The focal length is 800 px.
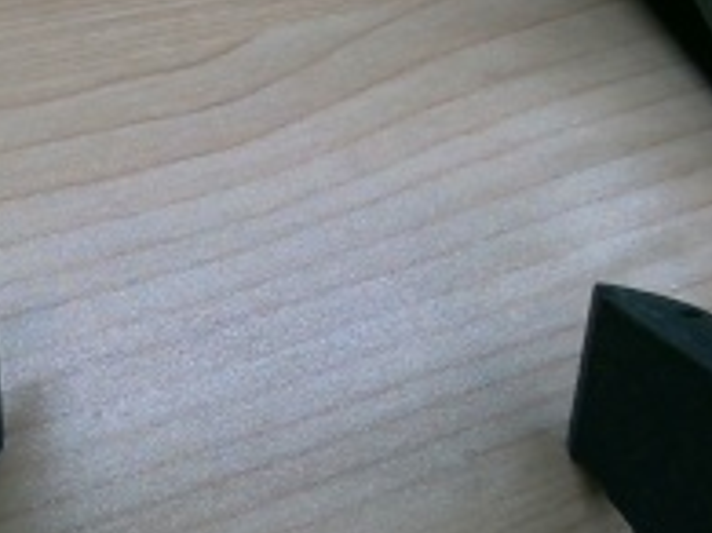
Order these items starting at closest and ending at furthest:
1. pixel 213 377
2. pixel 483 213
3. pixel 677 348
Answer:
1. pixel 677 348
2. pixel 213 377
3. pixel 483 213

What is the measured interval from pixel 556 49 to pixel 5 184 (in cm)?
9.8

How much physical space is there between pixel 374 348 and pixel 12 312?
0.171ft

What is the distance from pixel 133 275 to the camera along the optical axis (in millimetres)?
113

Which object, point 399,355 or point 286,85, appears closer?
point 399,355

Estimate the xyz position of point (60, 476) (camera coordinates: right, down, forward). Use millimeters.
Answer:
(-38, 27, 98)

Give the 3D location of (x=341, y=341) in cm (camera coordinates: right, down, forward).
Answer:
(-0.2, 1.1, 11.4)

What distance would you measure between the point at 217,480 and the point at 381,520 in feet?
0.071

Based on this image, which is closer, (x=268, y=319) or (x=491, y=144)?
(x=268, y=319)

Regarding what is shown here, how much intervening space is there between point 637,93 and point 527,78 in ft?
0.061

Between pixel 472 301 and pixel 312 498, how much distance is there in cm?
3.8

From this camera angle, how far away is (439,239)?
0.125 m

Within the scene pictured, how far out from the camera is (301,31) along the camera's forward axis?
142 millimetres

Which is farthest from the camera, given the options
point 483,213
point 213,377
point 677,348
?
point 483,213

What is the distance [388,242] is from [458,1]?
0.179 ft

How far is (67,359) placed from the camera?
0.105 m

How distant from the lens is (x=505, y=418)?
113 mm

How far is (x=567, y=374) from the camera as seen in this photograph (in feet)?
0.386

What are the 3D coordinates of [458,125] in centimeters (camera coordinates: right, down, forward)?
(1.6, -2.3, 13.7)

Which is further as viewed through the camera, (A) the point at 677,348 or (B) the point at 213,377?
(B) the point at 213,377

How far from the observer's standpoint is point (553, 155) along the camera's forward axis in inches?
5.39

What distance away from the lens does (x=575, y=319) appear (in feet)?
0.400

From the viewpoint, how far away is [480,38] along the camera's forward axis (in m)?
0.148
